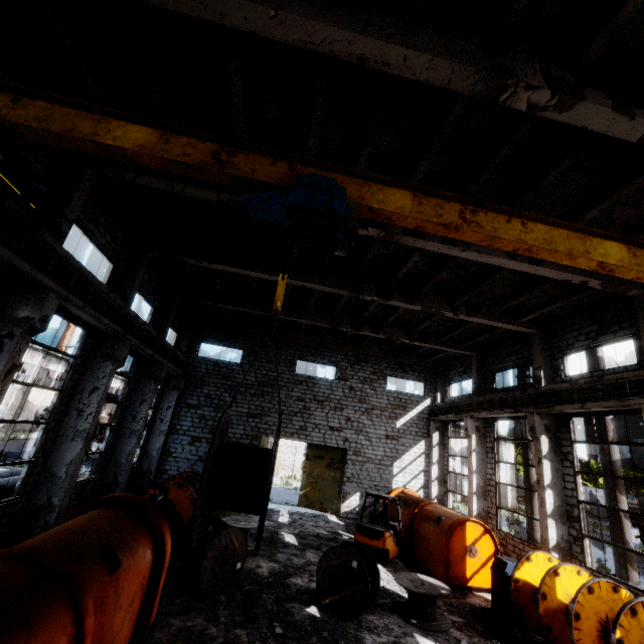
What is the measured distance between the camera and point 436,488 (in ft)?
66.2

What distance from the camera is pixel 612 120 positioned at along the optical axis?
5.64 meters

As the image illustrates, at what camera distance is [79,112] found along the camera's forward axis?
5.40m

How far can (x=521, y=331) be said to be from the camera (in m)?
15.9

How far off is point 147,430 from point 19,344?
12.9m

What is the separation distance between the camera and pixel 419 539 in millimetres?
13539

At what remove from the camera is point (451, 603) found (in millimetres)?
10156

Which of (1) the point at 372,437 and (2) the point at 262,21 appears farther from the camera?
(1) the point at 372,437

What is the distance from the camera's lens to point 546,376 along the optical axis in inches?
544

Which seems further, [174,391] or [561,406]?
[174,391]

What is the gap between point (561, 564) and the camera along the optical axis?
26.8 ft

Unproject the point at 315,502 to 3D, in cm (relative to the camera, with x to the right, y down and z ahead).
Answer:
(-41, 1132, 2017)

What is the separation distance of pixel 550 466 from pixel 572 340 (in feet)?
16.8

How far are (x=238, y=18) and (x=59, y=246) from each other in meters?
6.07

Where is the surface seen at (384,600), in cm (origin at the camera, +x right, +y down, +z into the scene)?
(188, 832, 962)

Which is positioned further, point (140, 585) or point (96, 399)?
point (96, 399)

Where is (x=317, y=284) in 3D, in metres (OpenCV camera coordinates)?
(-0.19, -1.57, 13.41)

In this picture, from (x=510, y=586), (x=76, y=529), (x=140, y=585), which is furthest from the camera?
(x=510, y=586)

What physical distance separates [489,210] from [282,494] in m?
26.3

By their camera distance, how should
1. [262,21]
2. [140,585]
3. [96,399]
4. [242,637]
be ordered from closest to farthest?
[262,21]
[140,585]
[242,637]
[96,399]

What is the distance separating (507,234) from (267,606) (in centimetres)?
1002

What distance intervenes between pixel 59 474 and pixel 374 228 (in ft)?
39.9

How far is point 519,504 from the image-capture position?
46.1 m
